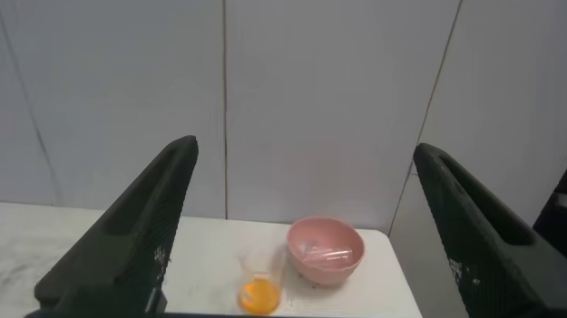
depth of point [466, 255]
Use centimeters. Tell me briefly.
=> About 9 cm.
What depth does the camera see point [452, 78] at? Use centimeters. Tell me briefly.
=> Looks like 55 cm.
Check whether point [519, 104] lies at a greater depth than point [78, 303]. Yes or no?
=> yes
how far away is point [76, 95] from point [466, 255]
Use centimeters. Tell me briefly.
=> roughly 70 cm
Could you estimate how far point [207, 43] is from the camera? Use centimeters. Tell me briefly.
=> Roughly 53 cm from the viewpoint.
